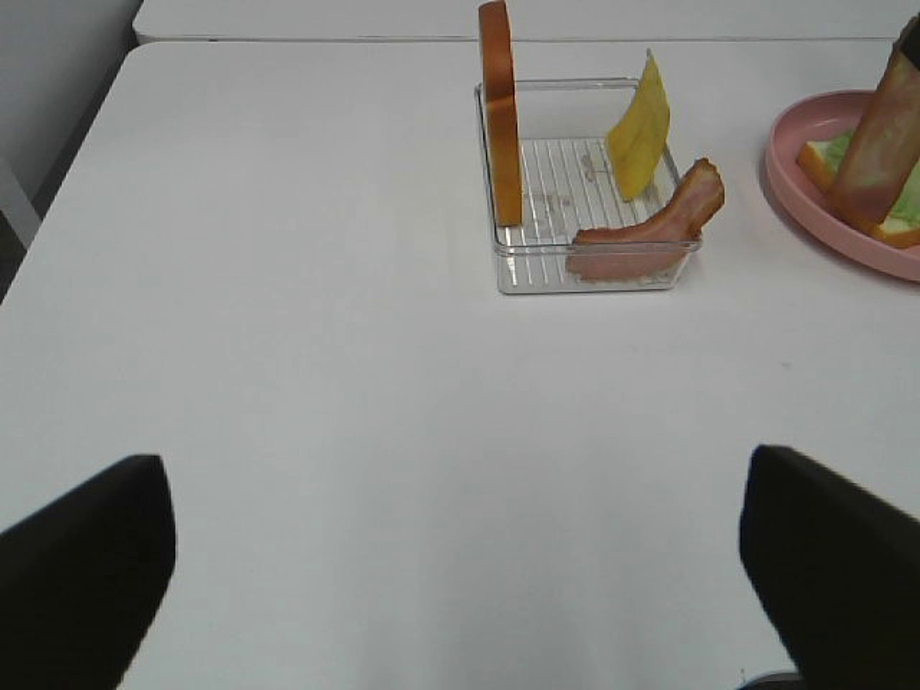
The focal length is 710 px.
Input: how far till the fingertips are even with the bacon strip at pixel (697, 197)
Answer in a sentence.
Output: The forward offset of the bacon strip at pixel (697, 197) from the gripper's fingertips along the gripper's axis is 0.344 meters.
Input: Should the TCP slide left or right to align with the bacon strip at pixel (697, 197)? Answer in a sentence.
Output: For alignment with the bacon strip at pixel (697, 197), the direction of travel is right.
